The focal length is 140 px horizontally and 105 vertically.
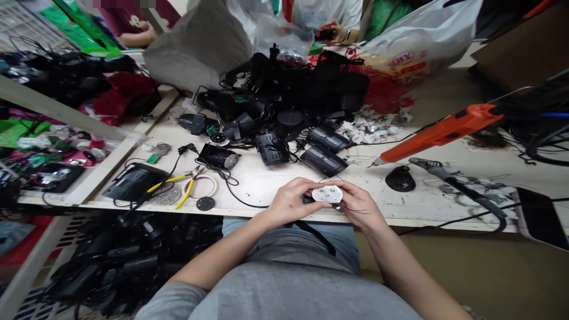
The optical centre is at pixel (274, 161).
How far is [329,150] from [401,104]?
430 mm

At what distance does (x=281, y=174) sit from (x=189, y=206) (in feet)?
0.885

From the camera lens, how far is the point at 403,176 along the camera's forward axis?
1.240 feet

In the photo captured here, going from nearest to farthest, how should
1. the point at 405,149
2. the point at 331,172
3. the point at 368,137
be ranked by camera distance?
the point at 405,149 → the point at 331,172 → the point at 368,137

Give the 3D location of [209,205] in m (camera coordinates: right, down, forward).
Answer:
(-0.170, 0.153, 0.361)

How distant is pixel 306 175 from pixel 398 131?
347mm

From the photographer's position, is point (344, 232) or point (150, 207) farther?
point (344, 232)

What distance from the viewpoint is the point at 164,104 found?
1.807 feet

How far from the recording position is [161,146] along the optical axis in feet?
1.522

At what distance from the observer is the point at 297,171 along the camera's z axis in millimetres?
408

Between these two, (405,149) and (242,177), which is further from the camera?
(242,177)

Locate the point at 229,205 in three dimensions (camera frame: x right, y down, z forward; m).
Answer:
(-0.118, 0.155, 0.362)

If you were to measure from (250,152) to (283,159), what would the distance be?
0.130 m

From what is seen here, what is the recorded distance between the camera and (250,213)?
1.160 ft

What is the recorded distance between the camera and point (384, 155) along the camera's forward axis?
0.955ft

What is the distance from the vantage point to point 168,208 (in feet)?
1.188

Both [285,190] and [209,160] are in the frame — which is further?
[209,160]

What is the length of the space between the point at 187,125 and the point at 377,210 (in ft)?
1.906

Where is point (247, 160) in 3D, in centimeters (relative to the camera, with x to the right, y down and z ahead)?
(-8.5, -0.1, 43.2)

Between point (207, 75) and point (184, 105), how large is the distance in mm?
179

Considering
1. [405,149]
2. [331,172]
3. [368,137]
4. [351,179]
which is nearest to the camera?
[405,149]

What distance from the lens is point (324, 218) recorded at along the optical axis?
0.340 meters

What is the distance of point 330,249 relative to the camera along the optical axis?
1.131ft
